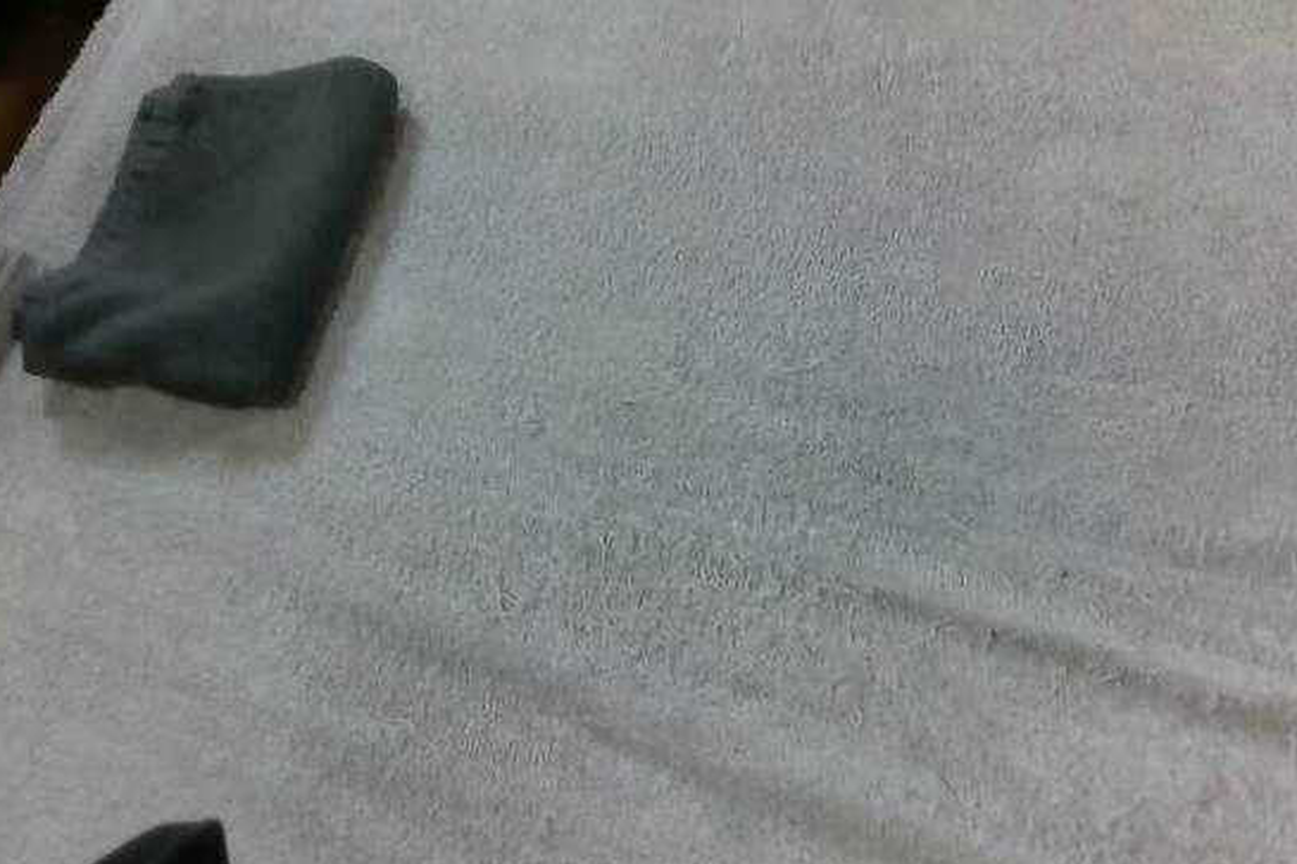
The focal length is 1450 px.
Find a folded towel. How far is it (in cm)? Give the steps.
Location: (212, 224)
Endpoints: (143, 387), (267, 75)
Apparent size = √((267 - 143)² + (387 - 75)²) = 336 px
Physical size ≈ 14.7 cm
Depth = focal length · physical size / apparent size = 1450 · 14.7 / 336 = 63.4 cm
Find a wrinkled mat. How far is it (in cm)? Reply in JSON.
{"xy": [853, 524], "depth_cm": 45.7}
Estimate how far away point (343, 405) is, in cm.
58.8
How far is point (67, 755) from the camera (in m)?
0.557
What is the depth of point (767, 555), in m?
0.472
